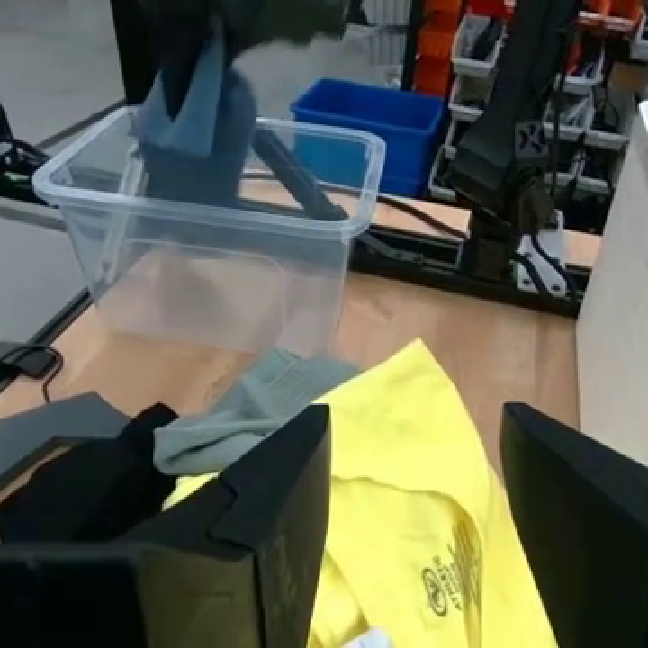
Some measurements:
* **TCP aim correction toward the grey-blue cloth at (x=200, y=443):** 11.0cm to the left / 14.4cm down
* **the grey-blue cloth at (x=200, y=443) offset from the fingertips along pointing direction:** 22.5cm
